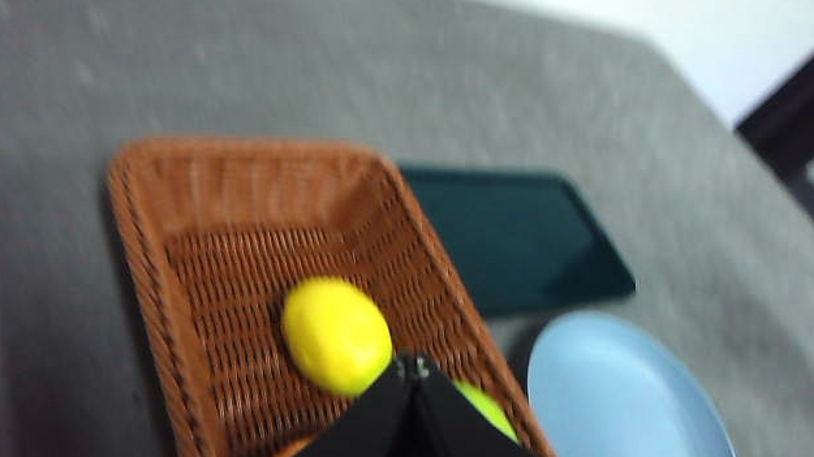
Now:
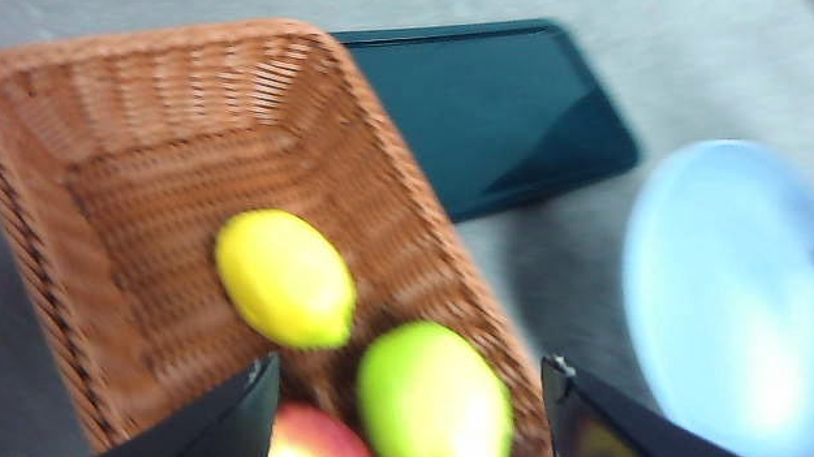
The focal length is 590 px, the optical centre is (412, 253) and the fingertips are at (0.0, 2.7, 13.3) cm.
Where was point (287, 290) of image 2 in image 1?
[344, 340]
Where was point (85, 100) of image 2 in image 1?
[194, 188]
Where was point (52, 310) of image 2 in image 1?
[161, 327]
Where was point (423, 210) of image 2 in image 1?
[456, 298]
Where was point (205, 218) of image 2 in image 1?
[271, 286]
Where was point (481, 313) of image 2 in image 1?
[501, 385]
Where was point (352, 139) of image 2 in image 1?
[397, 240]
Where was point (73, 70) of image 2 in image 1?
[192, 164]
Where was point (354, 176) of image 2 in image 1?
[397, 267]
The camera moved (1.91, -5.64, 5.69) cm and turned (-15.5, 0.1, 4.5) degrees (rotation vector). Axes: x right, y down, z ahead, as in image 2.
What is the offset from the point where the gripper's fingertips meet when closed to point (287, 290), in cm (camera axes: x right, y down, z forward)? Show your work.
Same point in image 1: (344, 340)
Lens distortion: small
Without the rotation = (344, 340) rotated by (15.5, -0.1, -4.5) degrees = (344, 185)
Parallax in y = 185 - 290 = -105 px
Pixels from centre = 185 - 253 = -68 px
Depth = (focal length · move down - pixels from centre · move ahead) / parallax = (590 · (-5.64) - (-68) · 5.69) / (-105) = (-3327.6 - (-386.92)) / (-105) = -2940.68 / (-105) = 28.0 cm
Right of the camera = (x - centre x) · depth / focal length = (287 - 412) · 28.0 / 590 = -5.9 cm
Down from the camera = (y - centre y) · depth / focal length = (290 - 253) · 28.0 / 590 = 1.8 cm
Offset = (right, down, depth) - fingertips = (-5.9, 1.8, 28.0) - (0.0, 2.7, 13.3) = (-5.9, -0.9, 14.7) cm
Is that point where the fingertips would close? no
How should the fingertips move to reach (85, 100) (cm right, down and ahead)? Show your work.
Same point in image 1: (194, 188)
Lens distortion: small
Without the rotation = (194, 188) rotated by (15.5, -0.1, -4.5) degrees = (167, 37)
Parallax in x = 167 - 85 = 82 px
Pixels from centre = 167 - 412 = -245 px
Depth = (focal length · move right - pixels from centre · move ahead) / parallax = (590 · 1.91 - (-245) · 5.69) / 82 = (1126.9 - (-1394.05)) / 82 = 2520.95 / 82 = 30.7 cm
Right of the camera = (x - centre x) · depth / focal length = (85 - 412) · 30.7 / 590 = -17.0 cm
Down from the camera = (y - centre y) · depth / focal length = (100 - 253) · 30.7 / 590 = -8.0 cm
Offset = (right, down, depth) - fingertips = (-17.0, -8.0, 30.7) - (0.0, 2.7, 13.3) = (-17.0, -10.7, 17.4) cm
Is that point where the fingertips would close? no
